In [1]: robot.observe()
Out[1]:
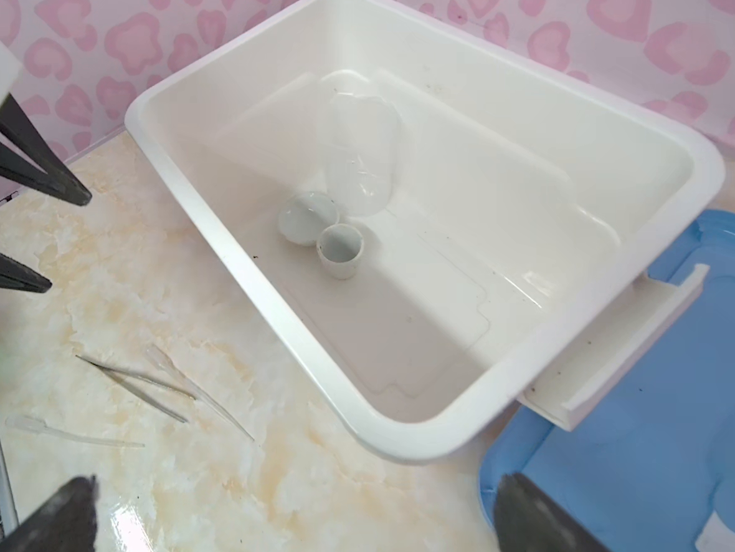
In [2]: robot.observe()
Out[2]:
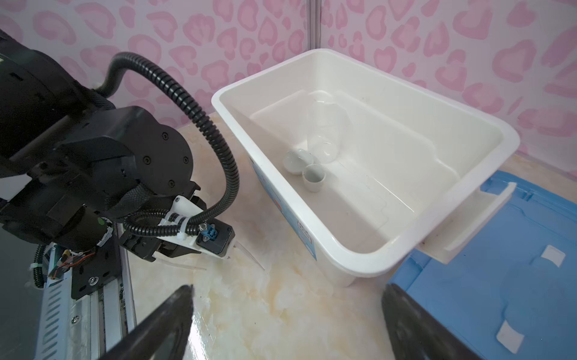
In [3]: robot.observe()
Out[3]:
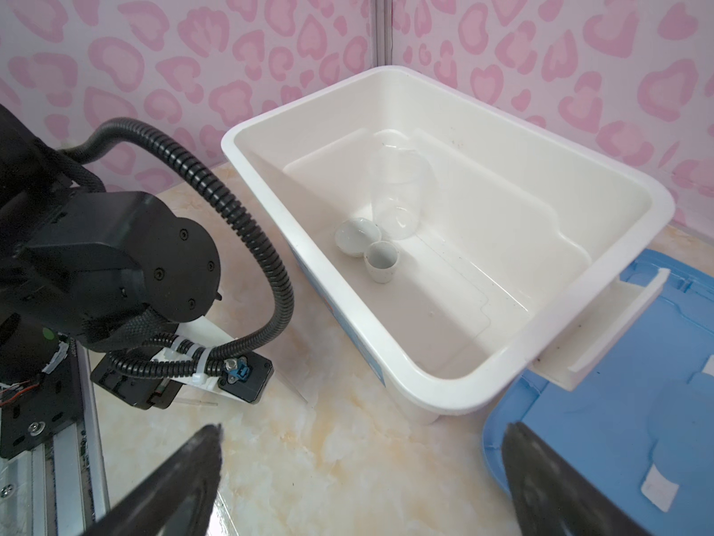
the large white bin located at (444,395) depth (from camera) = 5.6 inches
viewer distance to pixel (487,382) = 5.6 inches
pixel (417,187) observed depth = 15.8 inches
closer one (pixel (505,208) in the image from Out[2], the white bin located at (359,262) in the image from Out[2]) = the white bin located at (359,262) in the image from Out[2]
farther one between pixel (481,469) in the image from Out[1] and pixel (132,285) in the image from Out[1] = pixel (132,285) in the image from Out[1]
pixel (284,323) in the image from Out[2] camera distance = 10.8 inches
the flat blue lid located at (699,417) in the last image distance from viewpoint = 10.5 inches
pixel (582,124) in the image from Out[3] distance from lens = 18.6 inches
